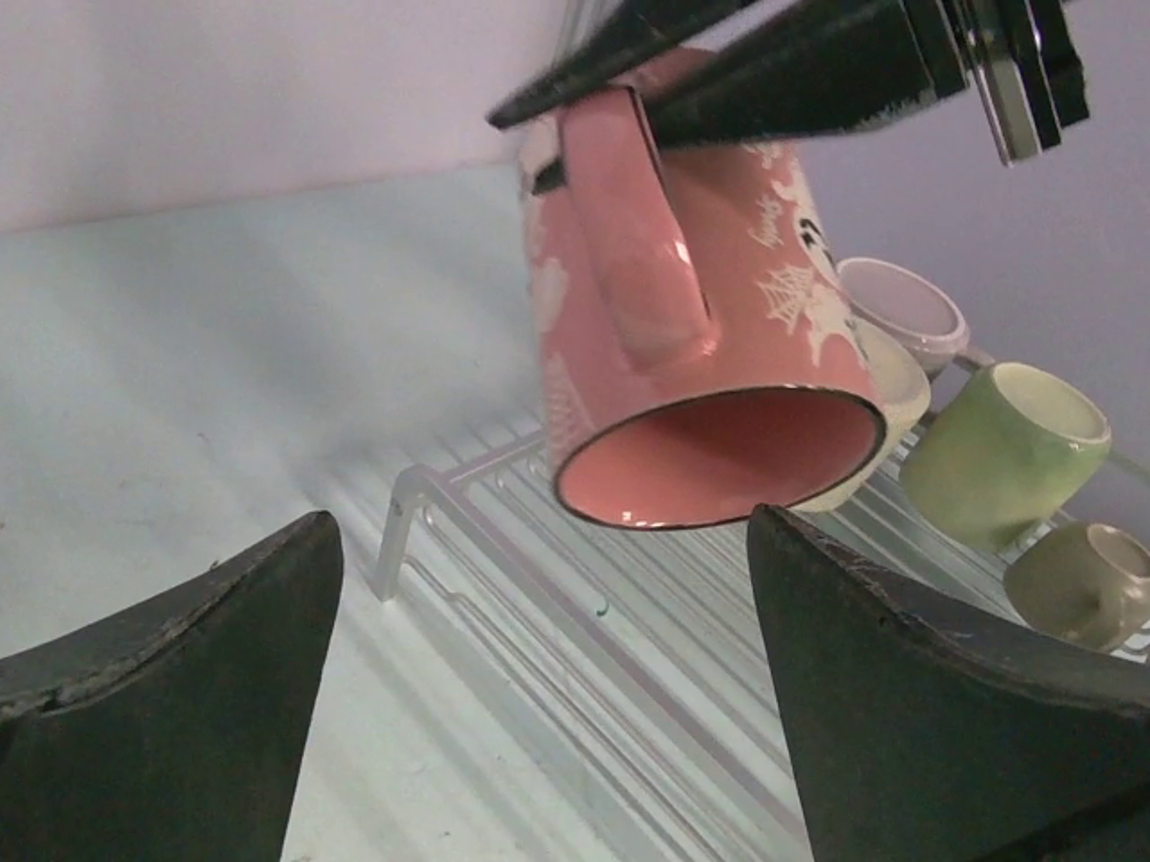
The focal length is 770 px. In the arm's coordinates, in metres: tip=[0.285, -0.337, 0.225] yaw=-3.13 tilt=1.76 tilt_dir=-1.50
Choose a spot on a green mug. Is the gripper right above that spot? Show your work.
Green mug: pixel (1007, 451)
Where the gripper would land: below the image
Error right in the image ≈ 0.294 m
Error up in the image ≈ 0.224 m
Image right, in the arm's axes = (cos(yaw), sin(yaw)) = (cos(-3.13), sin(-3.13)) = (-1.000, -0.012)
Image up, in the arm's axes = (-sin(yaw), cos(yaw)) = (0.012, -1.000)
Move = error right × image right + error up × image up = 0.294 × (-1.000, -0.012) + 0.224 × (0.012, -1.000) = (-0.291, -0.228) m
New position = tip + move = (0.285, -0.337) + (-0.291, -0.228) = (-0.006, -0.565) m
Distance to move = √((-0.291)² + (-0.228)²) = 0.370 m
Lined up (within 0.02 m)? 0.370 ≥ 0.02, so no
